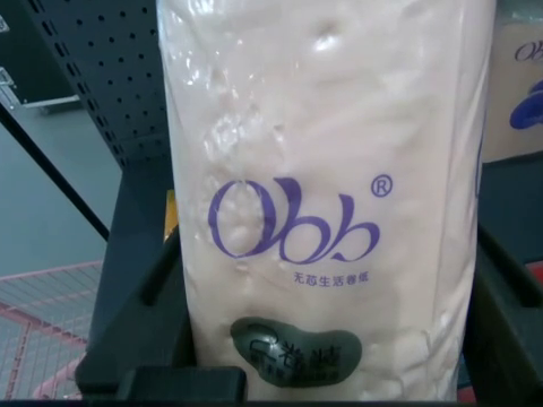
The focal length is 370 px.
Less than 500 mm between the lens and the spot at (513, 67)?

yes

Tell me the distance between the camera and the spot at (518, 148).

456 mm

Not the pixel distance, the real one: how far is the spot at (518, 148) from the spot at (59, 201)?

2085 mm

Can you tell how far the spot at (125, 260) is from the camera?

463 mm

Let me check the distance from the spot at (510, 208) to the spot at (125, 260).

461 mm

